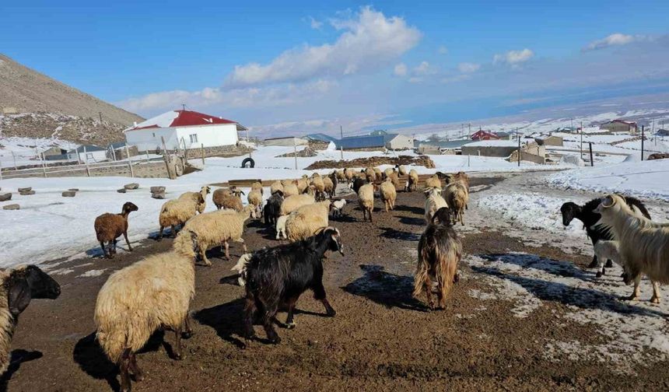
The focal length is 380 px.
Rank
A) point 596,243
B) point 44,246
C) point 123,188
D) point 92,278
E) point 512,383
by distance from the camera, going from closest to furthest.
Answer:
point 512,383, point 596,243, point 92,278, point 44,246, point 123,188

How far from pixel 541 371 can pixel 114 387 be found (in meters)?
5.51

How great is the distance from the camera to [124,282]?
16.5ft

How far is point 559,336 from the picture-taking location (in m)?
5.46

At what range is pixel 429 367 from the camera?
500 centimetres

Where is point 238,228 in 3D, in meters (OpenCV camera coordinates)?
(-2.58, 0.87, 10.16)

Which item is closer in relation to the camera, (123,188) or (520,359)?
(520,359)

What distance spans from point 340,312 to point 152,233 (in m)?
9.89

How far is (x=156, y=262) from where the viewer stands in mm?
5758

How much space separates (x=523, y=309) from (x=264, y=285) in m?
4.31

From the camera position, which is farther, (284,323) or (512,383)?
(284,323)

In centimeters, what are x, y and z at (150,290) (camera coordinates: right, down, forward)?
(-250, 128, 514)

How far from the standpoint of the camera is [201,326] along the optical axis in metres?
6.53

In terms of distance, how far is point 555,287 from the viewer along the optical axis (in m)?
7.05

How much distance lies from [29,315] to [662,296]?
38.5ft

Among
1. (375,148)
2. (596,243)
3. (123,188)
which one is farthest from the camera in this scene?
(375,148)

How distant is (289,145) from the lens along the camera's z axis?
62.5 m

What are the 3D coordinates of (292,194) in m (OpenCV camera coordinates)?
(-1.82, -0.08, 16.23)

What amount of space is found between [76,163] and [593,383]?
41.4 m

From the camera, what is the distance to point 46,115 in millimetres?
71625

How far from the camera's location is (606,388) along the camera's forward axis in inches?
172

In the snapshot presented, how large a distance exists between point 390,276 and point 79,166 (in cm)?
2919

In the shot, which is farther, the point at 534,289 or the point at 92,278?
the point at 92,278
